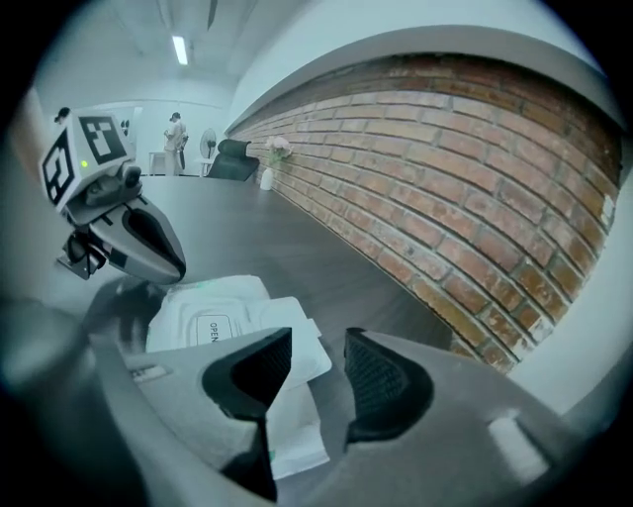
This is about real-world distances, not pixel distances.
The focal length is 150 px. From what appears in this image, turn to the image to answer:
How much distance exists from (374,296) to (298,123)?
94.2 cm

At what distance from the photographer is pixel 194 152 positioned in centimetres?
272.1

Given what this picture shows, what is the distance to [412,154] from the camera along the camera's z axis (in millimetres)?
315

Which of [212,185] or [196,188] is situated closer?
[196,188]

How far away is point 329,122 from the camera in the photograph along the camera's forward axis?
51.6 centimetres

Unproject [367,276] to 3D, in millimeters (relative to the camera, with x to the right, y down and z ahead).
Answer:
(121, 58, 351)

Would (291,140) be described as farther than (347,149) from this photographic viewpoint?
Yes

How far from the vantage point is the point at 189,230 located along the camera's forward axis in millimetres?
270

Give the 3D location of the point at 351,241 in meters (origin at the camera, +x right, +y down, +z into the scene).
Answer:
(0.114, -0.040, 0.494)

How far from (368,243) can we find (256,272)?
0.338 meters

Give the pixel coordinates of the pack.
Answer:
[203,297]

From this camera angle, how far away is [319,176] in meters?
0.589

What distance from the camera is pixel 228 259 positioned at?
0.244 metres

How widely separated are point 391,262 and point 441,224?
0.166m

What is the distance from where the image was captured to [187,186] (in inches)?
20.02

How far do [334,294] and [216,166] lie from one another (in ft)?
5.147

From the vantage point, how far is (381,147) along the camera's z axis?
0.377 m

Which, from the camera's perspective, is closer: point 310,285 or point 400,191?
point 310,285
